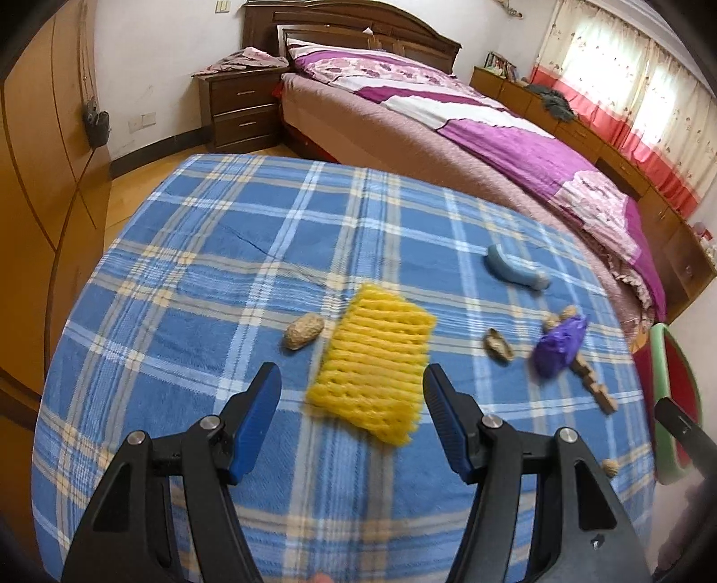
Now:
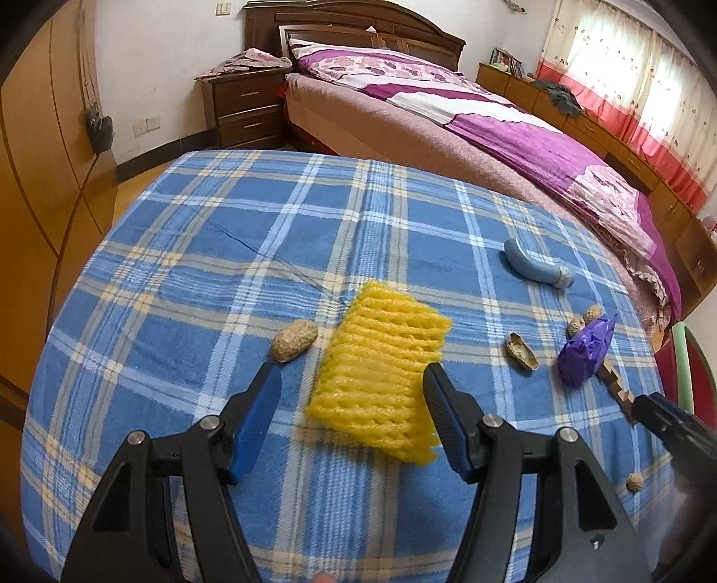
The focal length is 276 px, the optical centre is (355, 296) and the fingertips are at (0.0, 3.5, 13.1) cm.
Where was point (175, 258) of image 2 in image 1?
[190, 257]
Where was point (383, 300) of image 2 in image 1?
[376, 300]
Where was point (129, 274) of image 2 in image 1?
[146, 271]
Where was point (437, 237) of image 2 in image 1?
[426, 242]
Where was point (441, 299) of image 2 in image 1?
[428, 298]
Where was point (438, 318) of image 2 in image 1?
[425, 315]
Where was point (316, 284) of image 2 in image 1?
[320, 283]
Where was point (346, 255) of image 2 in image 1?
[346, 257]
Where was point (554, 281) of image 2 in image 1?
[532, 284]
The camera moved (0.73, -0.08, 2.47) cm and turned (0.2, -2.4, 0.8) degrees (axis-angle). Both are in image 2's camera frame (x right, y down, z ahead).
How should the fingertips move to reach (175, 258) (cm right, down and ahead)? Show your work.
In image 1: (190, 257)
Lens distortion: too large to triangulate
Estimated depth ≈ 15.7 cm
Right of the camera ≈ -12.2 cm
Down from the camera ≈ -2.6 cm
From the fingertips = (right, down, depth) - fingertips = (-12.2, -2.6, 15.7) - (0.0, 3.5, 13.1) = (-12.2, -6.1, 2.6) cm
Would the fingertips close on that exact spot? no
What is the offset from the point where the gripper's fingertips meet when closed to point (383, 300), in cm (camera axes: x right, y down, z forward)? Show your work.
In image 1: (376, 300)
Lens distortion: small
Corrected for the turn = (376, 300) rotated by (-0.2, 2.4, -0.8) degrees = (388, 301)
Shift in x = 388 - 383 = 5 px, too small to triangulate
Estimated depth ≈ 13.7 cm
Right of the camera = (x - centre x) × depth / focal length = (383 - 355) × 13.7 / 276 = 1.4 cm
Down from the camera = (y - centre y) × depth / focal length = (300 - 296) × 13.7 / 276 = 0.2 cm
From the fingertips = (right, down, depth) - fingertips = (1.4, 0.2, 13.7) - (0.0, 3.5, 13.1) = (1.4, -3.3, 0.6) cm
Would the fingertips close on that exact spot? no
